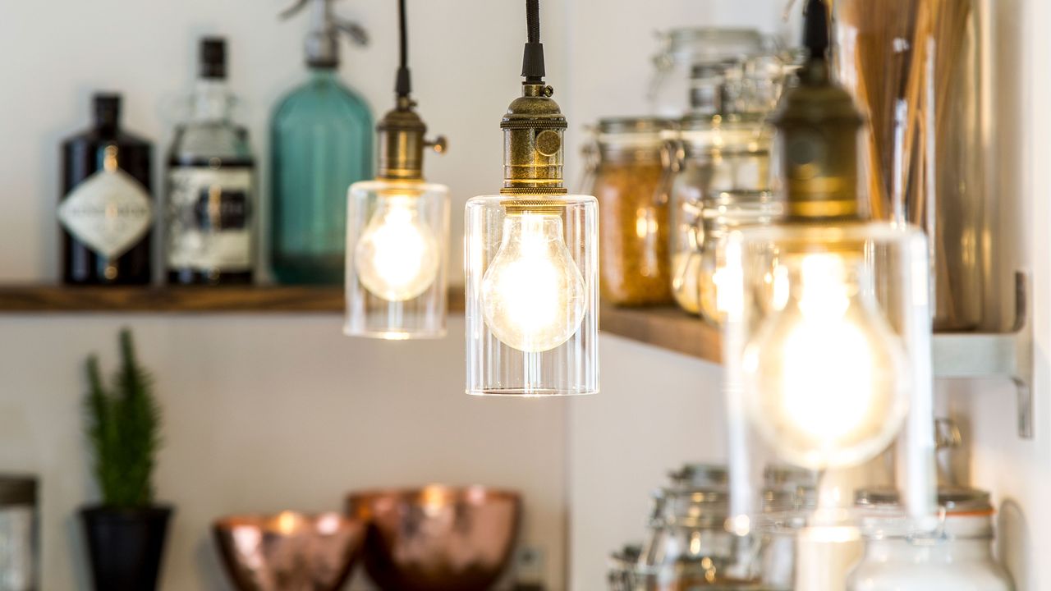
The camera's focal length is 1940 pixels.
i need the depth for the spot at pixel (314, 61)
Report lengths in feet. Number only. 6.6
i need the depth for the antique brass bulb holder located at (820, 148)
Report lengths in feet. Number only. 3.2
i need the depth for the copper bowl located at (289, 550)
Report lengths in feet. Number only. 6.4
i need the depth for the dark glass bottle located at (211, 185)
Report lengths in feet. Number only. 6.4
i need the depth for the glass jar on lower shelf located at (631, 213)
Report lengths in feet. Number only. 5.3
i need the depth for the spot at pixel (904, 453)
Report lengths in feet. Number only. 3.3
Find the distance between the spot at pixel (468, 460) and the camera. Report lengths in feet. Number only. 7.0
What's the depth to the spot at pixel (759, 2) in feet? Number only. 6.1
